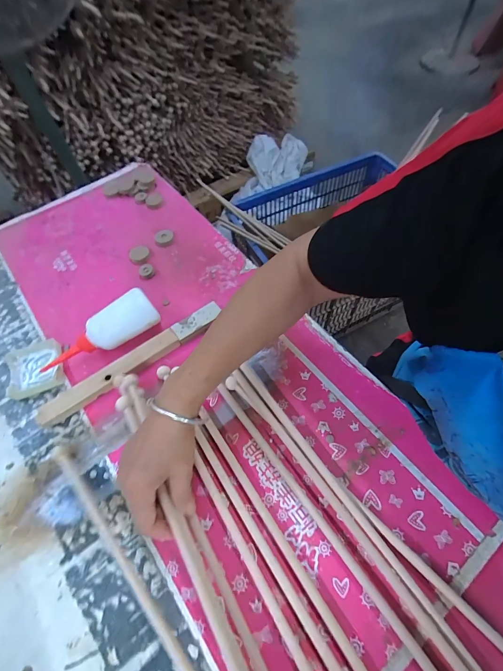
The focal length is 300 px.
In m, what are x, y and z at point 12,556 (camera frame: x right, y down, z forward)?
(-0.273, 0.256, 0.352)

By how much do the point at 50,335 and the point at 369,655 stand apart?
1.917ft

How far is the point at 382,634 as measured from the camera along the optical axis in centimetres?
28.5

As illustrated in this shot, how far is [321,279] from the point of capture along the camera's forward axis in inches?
12.63

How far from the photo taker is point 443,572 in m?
0.305

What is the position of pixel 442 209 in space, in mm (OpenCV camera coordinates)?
(134, -87, 207)

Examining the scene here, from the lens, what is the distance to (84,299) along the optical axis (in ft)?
1.765

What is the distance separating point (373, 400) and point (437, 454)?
97 millimetres

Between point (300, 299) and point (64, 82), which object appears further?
point (64, 82)

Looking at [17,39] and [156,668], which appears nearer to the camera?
[156,668]

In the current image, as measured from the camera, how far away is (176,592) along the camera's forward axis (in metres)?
0.322

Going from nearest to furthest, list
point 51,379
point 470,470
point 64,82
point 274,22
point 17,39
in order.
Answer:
point 470,470
point 51,379
point 17,39
point 64,82
point 274,22

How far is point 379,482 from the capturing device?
355 mm

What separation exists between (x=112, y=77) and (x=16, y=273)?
92.8 cm

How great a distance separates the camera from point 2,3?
86.0 cm

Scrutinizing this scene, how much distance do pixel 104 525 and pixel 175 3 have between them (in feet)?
5.169

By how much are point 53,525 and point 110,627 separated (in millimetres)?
130

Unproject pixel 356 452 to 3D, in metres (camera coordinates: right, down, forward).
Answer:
(0.136, 0.152, 0.374)

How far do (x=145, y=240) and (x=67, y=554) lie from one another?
1.640 ft

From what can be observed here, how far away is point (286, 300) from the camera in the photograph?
330 millimetres

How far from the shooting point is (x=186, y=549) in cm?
31.1

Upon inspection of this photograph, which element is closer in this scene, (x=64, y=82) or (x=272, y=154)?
(x=64, y=82)

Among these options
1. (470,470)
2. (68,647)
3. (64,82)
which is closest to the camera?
(470,470)
